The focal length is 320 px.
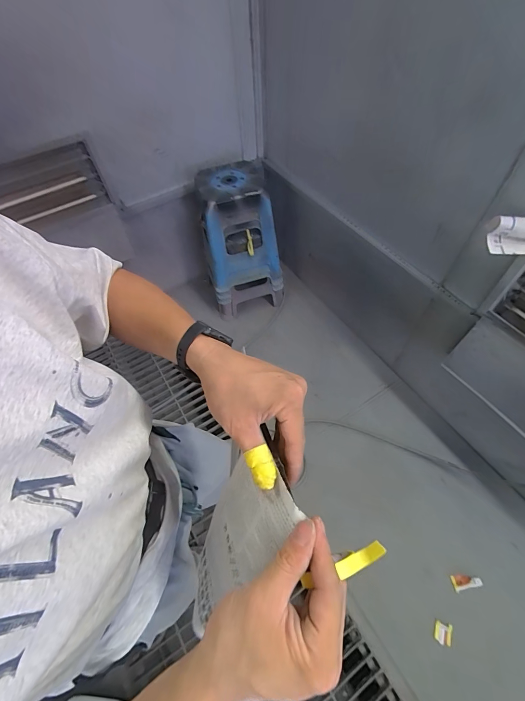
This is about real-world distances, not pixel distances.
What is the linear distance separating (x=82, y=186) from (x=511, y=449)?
185.5cm

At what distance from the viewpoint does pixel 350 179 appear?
52.41 inches

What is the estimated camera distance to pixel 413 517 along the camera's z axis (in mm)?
1250

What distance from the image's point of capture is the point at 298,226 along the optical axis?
155.9 centimetres

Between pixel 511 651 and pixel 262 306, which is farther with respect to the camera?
pixel 262 306

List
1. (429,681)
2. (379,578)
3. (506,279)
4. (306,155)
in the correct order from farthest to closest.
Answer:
1. (306,155)
2. (379,578)
3. (429,681)
4. (506,279)

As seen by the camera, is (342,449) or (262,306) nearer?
(342,449)

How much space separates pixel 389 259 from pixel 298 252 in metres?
0.579

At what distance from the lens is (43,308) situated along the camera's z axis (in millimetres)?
277

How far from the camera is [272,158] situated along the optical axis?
58.21 inches

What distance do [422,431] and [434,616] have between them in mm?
644

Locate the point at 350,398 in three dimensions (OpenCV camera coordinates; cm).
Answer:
(43.3, 23.5, 156.1)

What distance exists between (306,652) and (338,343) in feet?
5.115

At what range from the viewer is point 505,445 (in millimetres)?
1189

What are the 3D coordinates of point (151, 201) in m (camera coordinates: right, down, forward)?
(-0.485, -0.652, 1.398)

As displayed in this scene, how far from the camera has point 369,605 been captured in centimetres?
114.3

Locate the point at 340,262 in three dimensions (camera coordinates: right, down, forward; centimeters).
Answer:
(36.2, -40.9, 148.4)

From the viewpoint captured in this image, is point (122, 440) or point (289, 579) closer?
point (289, 579)

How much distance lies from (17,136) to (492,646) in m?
2.276

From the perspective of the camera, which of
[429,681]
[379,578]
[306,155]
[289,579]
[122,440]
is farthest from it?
[306,155]

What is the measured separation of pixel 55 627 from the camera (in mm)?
229

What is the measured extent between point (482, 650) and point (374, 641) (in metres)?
0.322

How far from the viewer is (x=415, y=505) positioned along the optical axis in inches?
49.85
